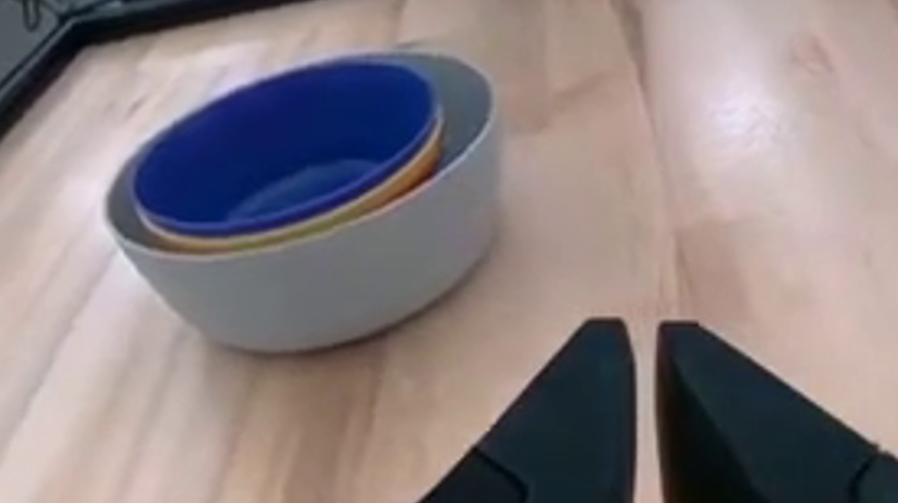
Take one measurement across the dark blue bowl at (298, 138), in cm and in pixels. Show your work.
Actual size ≈ 12.1 cm
Edges: (137, 204), (432, 97)
Apparent size = sqrt((432 - 137)^2 + (204 - 97)^2) = 314 px
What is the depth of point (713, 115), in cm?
50.5
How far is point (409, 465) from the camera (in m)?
0.342
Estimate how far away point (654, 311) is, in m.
0.385
